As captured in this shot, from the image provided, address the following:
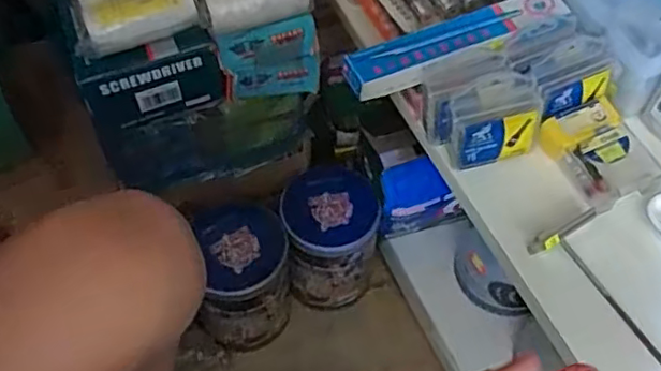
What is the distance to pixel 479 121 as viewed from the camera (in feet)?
1.62

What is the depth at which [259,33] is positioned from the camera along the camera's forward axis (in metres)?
0.58

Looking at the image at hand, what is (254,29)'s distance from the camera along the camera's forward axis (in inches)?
22.51

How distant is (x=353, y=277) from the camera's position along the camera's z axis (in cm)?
78.3

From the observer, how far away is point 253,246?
28.30 inches

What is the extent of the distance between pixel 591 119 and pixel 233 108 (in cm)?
33.4

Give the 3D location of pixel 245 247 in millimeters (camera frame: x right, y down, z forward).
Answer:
(-92, 65, 720)

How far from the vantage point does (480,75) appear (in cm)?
51.5

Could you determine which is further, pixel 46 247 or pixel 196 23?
pixel 196 23

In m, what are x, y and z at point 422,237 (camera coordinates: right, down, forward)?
(0.119, 0.065, 0.849)

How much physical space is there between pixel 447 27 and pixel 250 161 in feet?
0.90

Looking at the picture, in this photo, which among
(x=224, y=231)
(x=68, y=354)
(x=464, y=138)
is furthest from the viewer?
(x=224, y=231)

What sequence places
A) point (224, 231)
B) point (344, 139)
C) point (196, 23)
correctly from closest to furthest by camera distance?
point (196, 23), point (224, 231), point (344, 139)

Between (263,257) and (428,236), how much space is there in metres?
0.24

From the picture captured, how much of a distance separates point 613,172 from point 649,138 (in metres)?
0.08

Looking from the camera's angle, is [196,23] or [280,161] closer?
[196,23]

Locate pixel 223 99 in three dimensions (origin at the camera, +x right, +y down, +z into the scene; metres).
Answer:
(-0.103, -0.085, 0.626)

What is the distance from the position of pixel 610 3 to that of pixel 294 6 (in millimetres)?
269

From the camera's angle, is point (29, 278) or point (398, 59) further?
point (398, 59)

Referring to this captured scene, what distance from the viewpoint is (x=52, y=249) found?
1.088 feet

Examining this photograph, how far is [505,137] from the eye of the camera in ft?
1.67

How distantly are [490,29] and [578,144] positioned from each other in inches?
4.73

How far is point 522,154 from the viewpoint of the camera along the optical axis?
0.53 metres
